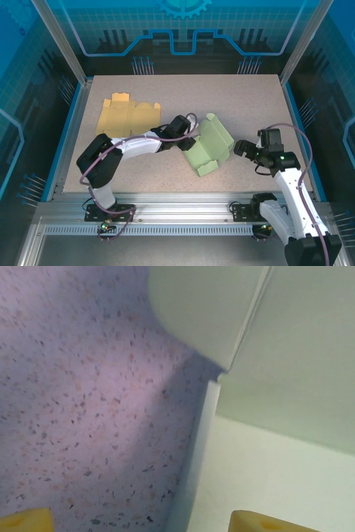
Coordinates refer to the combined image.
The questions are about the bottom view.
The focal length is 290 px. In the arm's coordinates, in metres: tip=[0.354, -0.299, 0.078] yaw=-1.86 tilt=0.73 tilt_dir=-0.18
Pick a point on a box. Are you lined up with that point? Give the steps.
Box: pixel (284, 485)
Spot straight below the gripper: (152, 512)
Gap right in the image ≈ 0.069 m
Gap up in the image ≈ 0.014 m
Image right, in the arm's axes = (cos(yaw), sin(yaw)) = (cos(-1.86), sin(-1.86)) = (-0.285, -0.958)
Image up, in the arm's axes = (-sin(yaw), cos(yaw)) = (0.958, -0.285)
Move = gap right × image right + gap up × image up = 0.069 × (-0.285, -0.958) + 0.014 × (0.958, -0.285) = (-0.006, -0.070) m
New position = tip + move = (0.354, -0.299) + (-0.006, -0.070) = (0.348, -0.369) m
Distance to move = √((-0.006)² + (-0.070)²) = 0.070 m
Lined up (within 0.02 m)? 0.070 ≥ 0.02, so no
